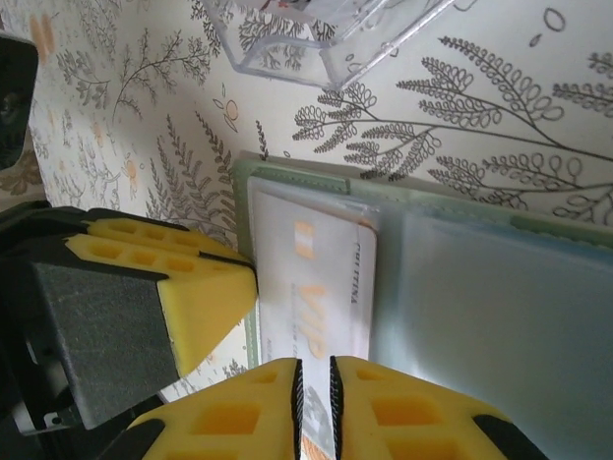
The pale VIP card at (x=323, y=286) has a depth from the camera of 12cm.
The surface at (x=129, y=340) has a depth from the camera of 12cm.
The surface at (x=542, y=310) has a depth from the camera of 8cm.
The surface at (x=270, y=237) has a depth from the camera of 14cm.
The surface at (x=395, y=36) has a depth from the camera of 9cm.
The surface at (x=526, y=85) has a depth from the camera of 7cm.
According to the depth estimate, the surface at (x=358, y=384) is 7cm from the camera.
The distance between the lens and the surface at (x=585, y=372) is 7cm.
